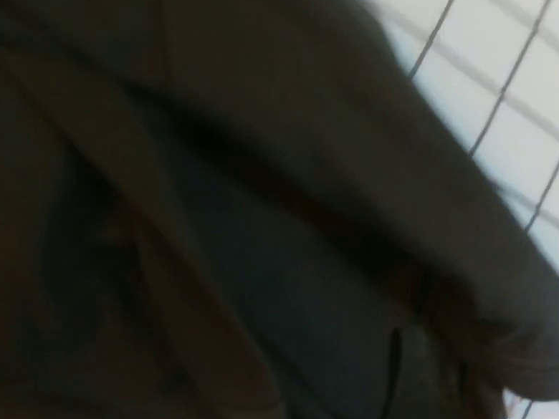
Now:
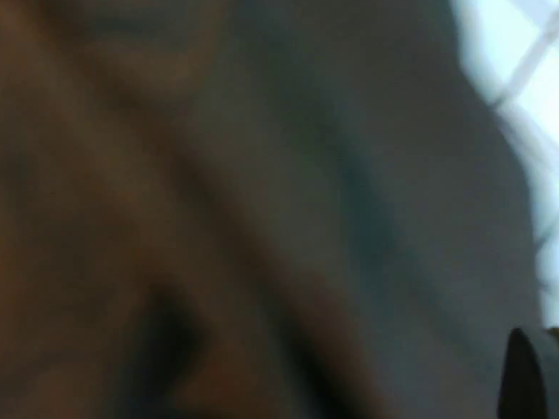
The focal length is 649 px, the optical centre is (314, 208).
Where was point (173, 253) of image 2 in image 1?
[78, 122]
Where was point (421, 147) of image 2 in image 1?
[277, 18]
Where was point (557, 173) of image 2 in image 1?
[402, 30]
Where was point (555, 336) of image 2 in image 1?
on the gripper
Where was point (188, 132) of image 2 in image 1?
[74, 23]
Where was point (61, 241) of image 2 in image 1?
out of view
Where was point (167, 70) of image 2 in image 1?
out of view
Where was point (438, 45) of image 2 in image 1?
out of view
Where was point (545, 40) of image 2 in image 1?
out of view
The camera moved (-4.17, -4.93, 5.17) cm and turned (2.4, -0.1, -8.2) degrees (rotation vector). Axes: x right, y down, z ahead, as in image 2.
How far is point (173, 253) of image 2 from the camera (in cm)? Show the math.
Match in image 1: (78, 122)
Lens distortion: small
With the camera's turn undone = (78, 122) rotated by (-2.4, 0.1, 8.2) degrees = (93, 117)
Disparity in y = 117 - 253 = -136 px
Pixels from centre = 117 - 208 = -91 px
Depth = (focal length * move down - pixels from centre * move ahead) / disparity = (649 * (-4.93) - (-91) * 5.17) / (-136) = (-3199.57 - (-470.47)) / (-136) = -2729.1 / (-136) = 20.1 cm
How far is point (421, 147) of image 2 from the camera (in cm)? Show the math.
Match in image 1: (277, 18)
Lens distortion: small
With the camera's turn undone = (277, 18) rotated by (-2.4, 0.1, 8.2) degrees = (304, 44)
Disparity in x = 304 - 421 = -117 px
Pixels from centre = 304 - 314 = -10 px
Depth = (focal length * move right - pixels from centre * move ahead) / disparity = (649 * (-4.17) - (-10) * 5.17) / (-117) = (-2706.33 - (-51.7)) / (-117) = -2654.63 / (-117) = 22.7 cm
